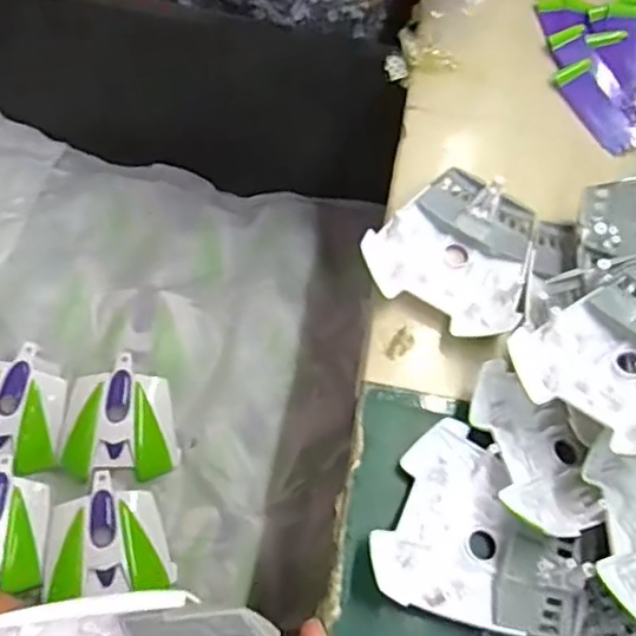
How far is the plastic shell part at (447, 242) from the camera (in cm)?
42.7
